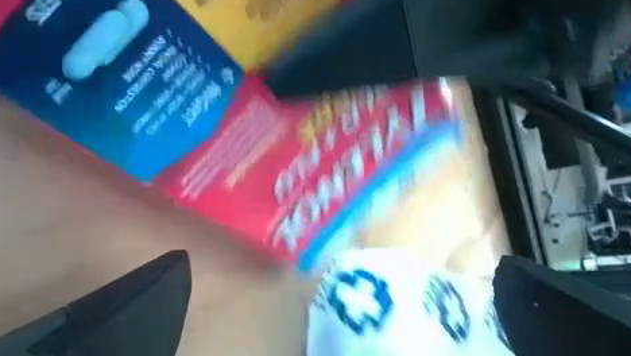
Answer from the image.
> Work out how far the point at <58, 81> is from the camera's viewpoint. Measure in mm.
Somewhere near 101 mm.
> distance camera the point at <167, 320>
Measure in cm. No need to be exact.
9 cm.
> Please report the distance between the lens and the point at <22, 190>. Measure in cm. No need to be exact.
It's 12 cm away.
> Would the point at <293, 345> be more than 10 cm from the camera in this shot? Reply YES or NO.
YES
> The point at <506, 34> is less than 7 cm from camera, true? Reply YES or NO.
NO
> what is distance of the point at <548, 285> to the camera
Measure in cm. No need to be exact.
Roughly 9 cm from the viewpoint.
